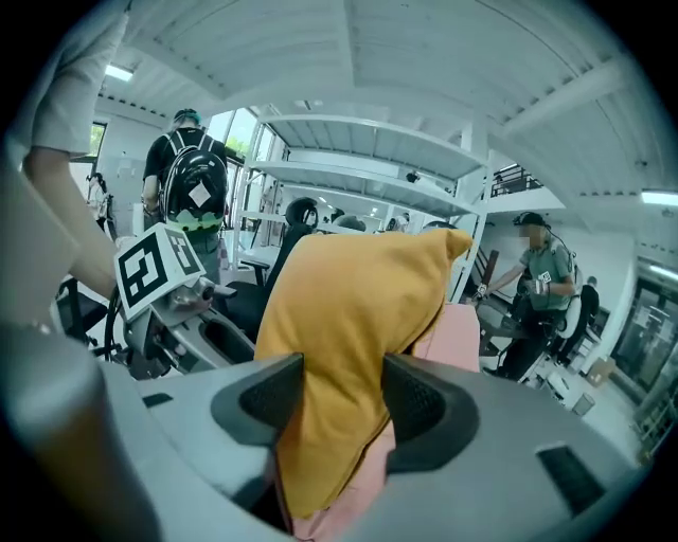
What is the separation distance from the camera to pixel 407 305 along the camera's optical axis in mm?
95

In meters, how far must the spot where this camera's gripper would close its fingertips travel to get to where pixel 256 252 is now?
1.57

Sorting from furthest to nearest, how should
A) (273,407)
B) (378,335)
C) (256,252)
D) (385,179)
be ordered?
(256,252), (385,179), (378,335), (273,407)

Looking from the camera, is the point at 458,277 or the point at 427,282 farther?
the point at 458,277

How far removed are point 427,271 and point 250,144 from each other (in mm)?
1669

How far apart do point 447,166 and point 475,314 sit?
1488 mm

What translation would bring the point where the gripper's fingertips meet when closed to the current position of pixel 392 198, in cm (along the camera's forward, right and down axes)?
(138.9, 48.8, -82.8)

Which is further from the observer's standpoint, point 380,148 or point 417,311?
point 380,148

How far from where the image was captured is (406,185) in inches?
40.15

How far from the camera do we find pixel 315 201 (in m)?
0.84

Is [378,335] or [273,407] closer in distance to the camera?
[273,407]

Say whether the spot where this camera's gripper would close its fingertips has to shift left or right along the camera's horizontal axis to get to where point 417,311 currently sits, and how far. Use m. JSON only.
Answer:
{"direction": "right", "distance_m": 0.054}

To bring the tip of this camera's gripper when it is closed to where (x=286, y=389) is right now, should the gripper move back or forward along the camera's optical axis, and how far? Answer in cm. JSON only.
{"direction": "back", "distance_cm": 3.5}

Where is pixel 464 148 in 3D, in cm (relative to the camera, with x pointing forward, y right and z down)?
(132.2, 140.6, -148.7)

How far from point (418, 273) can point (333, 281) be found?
0.06 m

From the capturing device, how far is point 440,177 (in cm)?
146.6

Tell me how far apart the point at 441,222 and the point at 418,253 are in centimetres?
144.3

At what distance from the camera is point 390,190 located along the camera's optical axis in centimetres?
122.4

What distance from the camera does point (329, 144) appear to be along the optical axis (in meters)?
1.40

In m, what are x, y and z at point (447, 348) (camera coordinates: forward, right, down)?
(0.443, 0.335, 0.242)

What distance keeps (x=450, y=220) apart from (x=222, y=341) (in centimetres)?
196.3

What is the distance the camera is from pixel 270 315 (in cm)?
10.5

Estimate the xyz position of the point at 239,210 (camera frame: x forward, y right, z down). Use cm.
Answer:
(116.2, -89.2, -55.0)

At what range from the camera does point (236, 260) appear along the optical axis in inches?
49.78

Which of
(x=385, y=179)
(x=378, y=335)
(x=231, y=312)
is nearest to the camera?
(x=378, y=335)

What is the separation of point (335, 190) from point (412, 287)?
5.927 feet

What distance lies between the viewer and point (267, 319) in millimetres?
106
